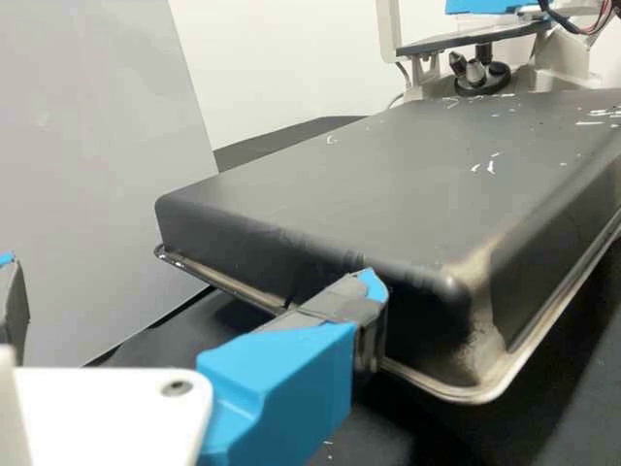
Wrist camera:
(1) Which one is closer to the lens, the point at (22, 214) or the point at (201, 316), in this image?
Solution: The point at (22, 214)
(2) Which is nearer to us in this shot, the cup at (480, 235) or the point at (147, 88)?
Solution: Cup not found
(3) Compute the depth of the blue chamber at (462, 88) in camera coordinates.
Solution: No blue chamber in view
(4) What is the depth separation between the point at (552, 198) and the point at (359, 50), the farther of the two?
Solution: About 0.978 m
